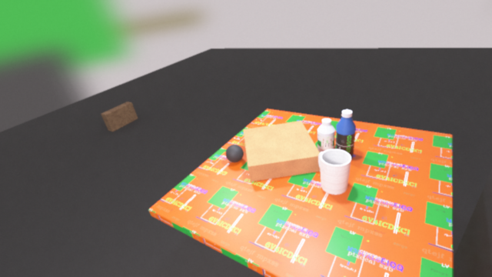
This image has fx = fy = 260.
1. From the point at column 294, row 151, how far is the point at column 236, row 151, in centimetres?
20.5 cm
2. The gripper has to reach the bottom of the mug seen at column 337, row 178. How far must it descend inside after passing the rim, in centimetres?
9.8 cm
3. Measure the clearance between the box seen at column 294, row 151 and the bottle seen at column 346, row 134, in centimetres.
7.2 cm
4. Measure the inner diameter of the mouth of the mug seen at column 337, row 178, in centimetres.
7.4 cm
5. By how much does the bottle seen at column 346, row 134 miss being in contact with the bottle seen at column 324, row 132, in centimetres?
1.2 cm
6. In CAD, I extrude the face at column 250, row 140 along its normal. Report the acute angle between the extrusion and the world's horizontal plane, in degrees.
90°
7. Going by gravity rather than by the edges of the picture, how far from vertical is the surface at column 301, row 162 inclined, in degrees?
1°
